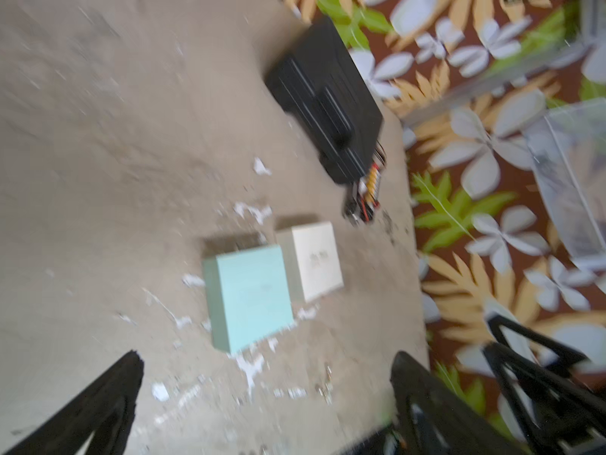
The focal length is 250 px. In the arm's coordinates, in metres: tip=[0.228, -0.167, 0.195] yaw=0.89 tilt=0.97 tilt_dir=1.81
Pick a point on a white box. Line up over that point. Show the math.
White box: pixel (306, 242)
Going straight down, the gripper lands at: (132, 324)
Gap right in the picture: about 0.198 m
Gap up in the picture: about 0.088 m
Picture right, in the arm's axes = (cos(yaw), sin(yaw)) = (cos(0.89), sin(0.89)) = (0.629, 0.777)
Picture up, in the arm's axes = (-sin(yaw), cos(yaw)) = (-0.777, 0.629)
Move = gap right * picture right + gap up * picture up = 0.198 * (0.629, 0.777) + 0.088 * (-0.777, 0.629) = (0.056, 0.209) m
New position = tip + move = (0.228, -0.167) + (0.056, 0.209) = (0.284, 0.042) m
Distance to move = sqrt(0.056^2 + 0.209^2) = 0.216 m
Already lined up (within 0.02 m)? 0.216 >= 0.02, so no
